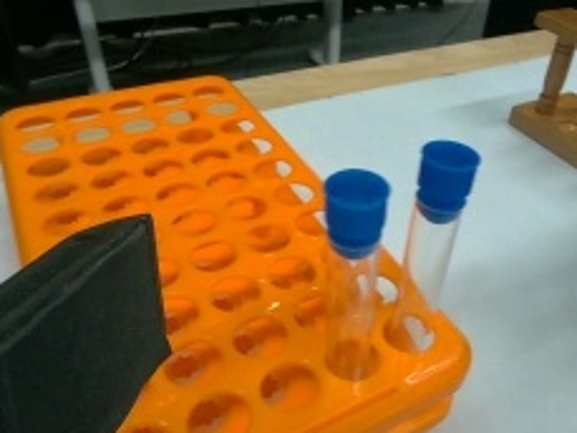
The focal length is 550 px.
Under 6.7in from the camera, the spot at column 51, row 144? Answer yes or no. No
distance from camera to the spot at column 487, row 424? Roughly 20.7cm.
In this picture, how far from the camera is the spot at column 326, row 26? The depth is 182.8cm.
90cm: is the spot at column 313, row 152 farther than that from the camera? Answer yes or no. No
